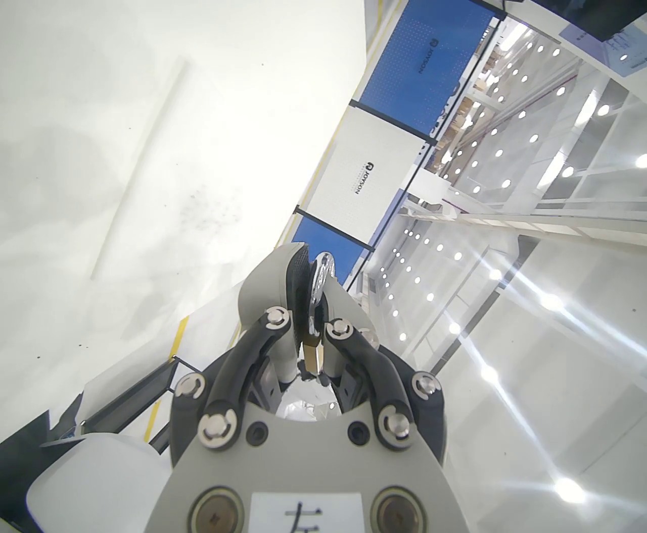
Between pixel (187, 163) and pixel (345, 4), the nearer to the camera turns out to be pixel (187, 163).
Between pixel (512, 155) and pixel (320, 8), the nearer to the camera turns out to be pixel (320, 8).
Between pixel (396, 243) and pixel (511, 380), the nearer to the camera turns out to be pixel (511, 380).
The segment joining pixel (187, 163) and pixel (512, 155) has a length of 10.63 m.
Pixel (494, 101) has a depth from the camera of 8.74 m.
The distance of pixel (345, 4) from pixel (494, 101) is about 12.41 m.
